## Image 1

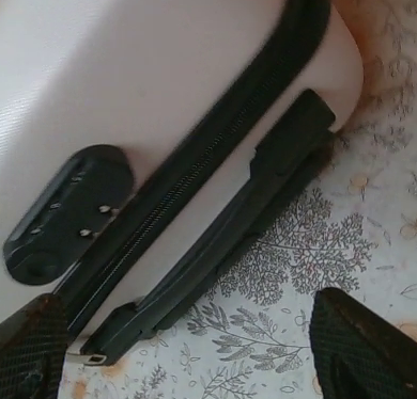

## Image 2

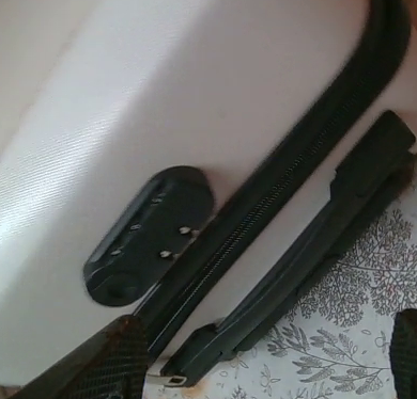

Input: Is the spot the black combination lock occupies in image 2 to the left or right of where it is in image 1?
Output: right
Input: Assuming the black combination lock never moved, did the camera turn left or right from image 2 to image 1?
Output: right
